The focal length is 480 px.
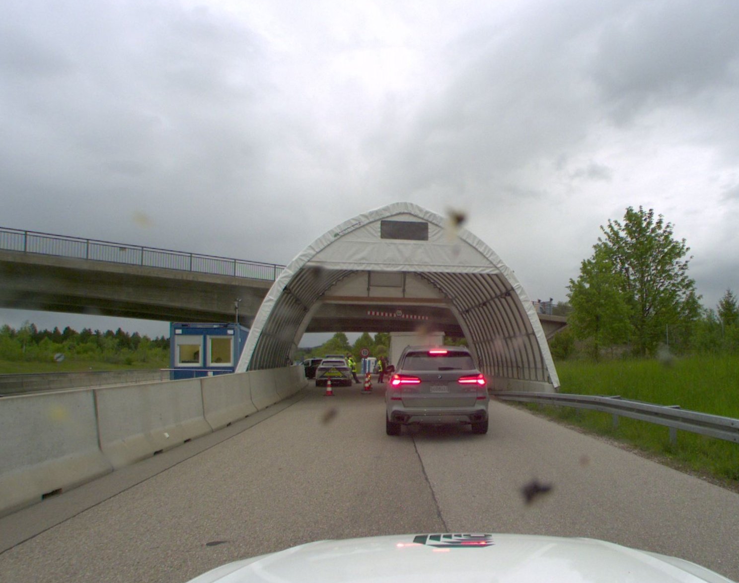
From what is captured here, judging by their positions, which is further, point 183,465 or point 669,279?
point 669,279

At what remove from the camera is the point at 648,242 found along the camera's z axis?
27.8 meters

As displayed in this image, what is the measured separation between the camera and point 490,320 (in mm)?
21928

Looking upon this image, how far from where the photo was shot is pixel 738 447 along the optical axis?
634 centimetres

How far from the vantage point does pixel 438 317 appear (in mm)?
41678

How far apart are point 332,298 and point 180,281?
10436mm

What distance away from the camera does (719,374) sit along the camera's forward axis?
31.7 ft

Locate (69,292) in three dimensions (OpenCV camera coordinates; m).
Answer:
(-16.26, 0.29, 30.03)

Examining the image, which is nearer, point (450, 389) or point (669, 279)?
point (450, 389)

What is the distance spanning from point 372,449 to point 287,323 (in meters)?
15.0

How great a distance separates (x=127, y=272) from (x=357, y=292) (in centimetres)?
1299

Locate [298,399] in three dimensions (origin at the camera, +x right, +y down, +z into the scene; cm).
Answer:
(-248, 392, 1788)

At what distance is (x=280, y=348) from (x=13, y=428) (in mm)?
17210

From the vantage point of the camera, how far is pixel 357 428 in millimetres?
9962

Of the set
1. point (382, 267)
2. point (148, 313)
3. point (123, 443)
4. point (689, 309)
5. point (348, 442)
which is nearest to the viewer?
point (123, 443)

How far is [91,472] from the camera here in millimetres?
6598

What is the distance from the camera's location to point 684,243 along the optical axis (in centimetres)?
2858

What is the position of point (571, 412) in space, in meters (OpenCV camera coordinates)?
(5.01, 2.92, 11.01)

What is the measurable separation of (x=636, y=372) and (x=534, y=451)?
7.39m

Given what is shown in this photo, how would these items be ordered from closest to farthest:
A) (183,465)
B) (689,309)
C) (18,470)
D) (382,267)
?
(18,470)
(183,465)
(382,267)
(689,309)

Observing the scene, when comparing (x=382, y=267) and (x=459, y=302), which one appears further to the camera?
(x=459, y=302)

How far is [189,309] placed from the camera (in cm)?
3308

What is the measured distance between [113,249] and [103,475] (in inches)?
998
